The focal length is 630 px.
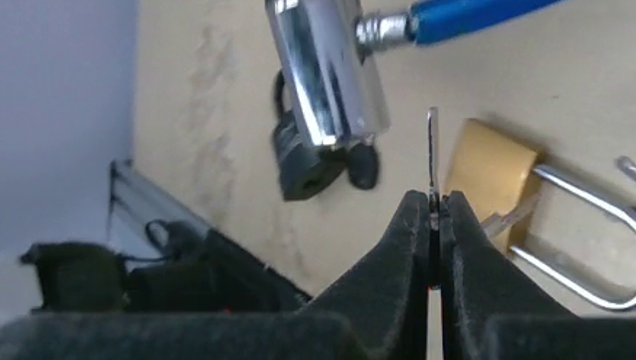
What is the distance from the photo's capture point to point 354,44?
16.4cm

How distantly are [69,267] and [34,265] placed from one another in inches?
0.85

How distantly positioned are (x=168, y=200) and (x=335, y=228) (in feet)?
0.957

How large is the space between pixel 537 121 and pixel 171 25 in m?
0.459

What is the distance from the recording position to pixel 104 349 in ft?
0.121

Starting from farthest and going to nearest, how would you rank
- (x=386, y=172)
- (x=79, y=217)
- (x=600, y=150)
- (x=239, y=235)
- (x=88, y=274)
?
1. (x=79, y=217)
2. (x=239, y=235)
3. (x=88, y=274)
4. (x=386, y=172)
5. (x=600, y=150)

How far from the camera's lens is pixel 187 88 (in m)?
0.623

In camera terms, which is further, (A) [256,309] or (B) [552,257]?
(A) [256,309]

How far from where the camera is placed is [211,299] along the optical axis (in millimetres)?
551

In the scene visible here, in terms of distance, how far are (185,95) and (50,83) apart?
0.649 ft

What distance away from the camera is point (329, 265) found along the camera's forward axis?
439mm

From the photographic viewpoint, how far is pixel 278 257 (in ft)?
1.636

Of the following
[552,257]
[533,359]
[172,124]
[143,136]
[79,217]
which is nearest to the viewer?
[533,359]

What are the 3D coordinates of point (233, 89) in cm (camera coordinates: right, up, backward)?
(-6.7, 7.5, -54.4)

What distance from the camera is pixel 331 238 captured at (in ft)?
1.431

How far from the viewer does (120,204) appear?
790 millimetres

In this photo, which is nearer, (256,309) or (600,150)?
(600,150)

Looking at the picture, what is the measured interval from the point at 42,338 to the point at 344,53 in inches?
5.24

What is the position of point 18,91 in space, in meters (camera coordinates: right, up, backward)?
(-0.308, 0.095, -0.728)

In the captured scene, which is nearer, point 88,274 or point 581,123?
point 581,123

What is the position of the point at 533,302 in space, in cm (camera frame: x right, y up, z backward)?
(2.8, -1.6, -8.0)

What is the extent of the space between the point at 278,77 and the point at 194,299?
0.662 feet

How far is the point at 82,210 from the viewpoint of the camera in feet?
2.621
